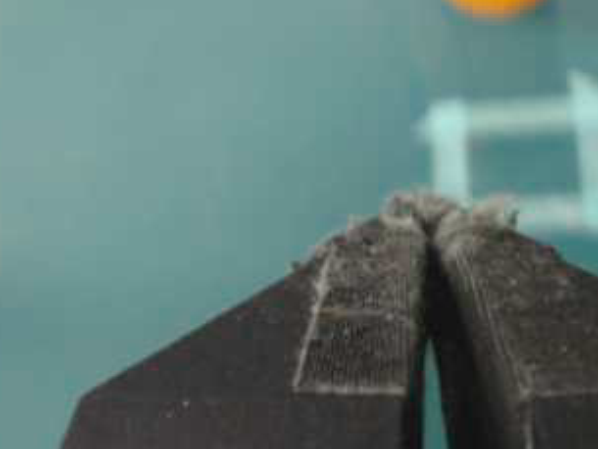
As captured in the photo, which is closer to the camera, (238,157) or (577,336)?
(577,336)

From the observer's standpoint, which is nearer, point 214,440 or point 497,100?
point 214,440

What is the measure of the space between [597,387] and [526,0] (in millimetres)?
374

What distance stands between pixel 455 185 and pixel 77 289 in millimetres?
127

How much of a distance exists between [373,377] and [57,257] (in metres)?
0.341

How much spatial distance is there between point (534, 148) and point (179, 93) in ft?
0.418

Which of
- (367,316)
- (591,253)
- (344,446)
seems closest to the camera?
(344,446)

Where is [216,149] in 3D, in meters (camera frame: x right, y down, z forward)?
(-0.028, -0.026, 0.437)

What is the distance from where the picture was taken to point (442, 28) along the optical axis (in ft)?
1.475

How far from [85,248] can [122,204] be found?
0.019 m

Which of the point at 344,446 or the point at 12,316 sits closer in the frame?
the point at 344,446

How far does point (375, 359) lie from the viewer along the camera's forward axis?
0.323 feet

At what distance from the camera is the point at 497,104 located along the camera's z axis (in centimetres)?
42.7

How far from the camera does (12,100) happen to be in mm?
464

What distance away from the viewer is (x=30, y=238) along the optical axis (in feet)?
1.413

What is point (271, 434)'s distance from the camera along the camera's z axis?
0.084 meters

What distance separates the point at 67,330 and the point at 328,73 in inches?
4.95

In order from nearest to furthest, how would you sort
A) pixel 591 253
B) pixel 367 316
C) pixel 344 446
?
1. pixel 344 446
2. pixel 367 316
3. pixel 591 253

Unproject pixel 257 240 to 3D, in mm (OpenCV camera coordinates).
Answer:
(-13, 5, 415)

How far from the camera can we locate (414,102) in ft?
1.423

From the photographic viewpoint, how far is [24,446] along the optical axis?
15.41 inches

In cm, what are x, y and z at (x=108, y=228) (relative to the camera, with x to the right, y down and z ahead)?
(-6.3, 0.1, 42.8)

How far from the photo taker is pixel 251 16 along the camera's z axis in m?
0.468
